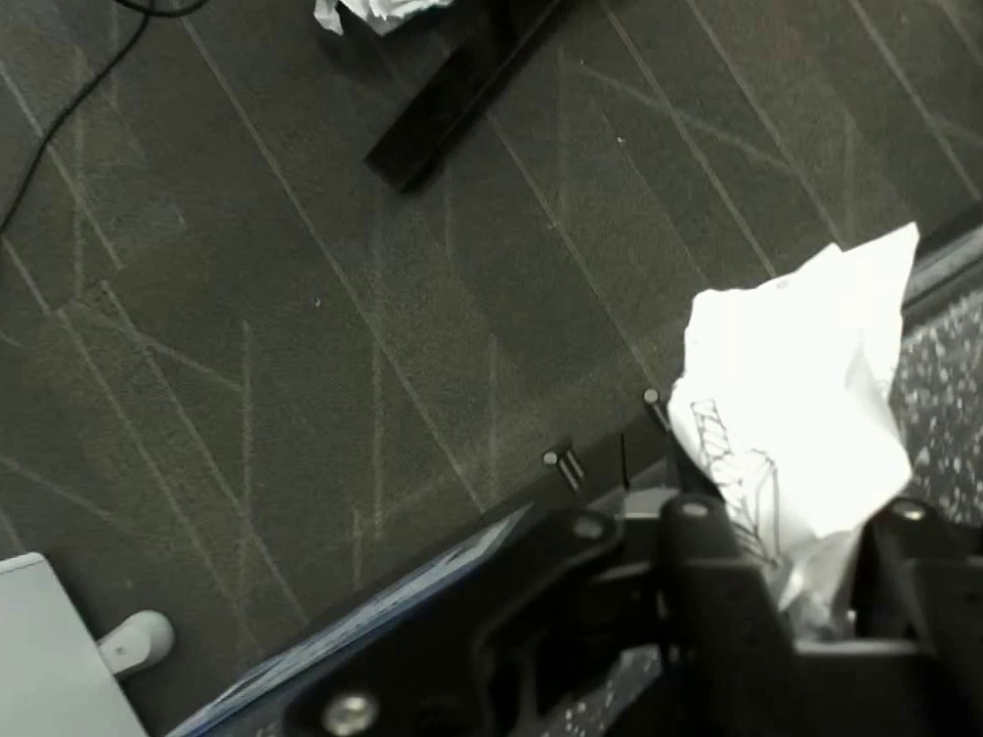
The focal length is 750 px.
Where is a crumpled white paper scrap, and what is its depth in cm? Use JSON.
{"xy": [798, 380], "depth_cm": 13.9}
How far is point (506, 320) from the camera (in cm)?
109.9
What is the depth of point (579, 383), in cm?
109.6
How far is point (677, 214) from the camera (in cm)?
109.8
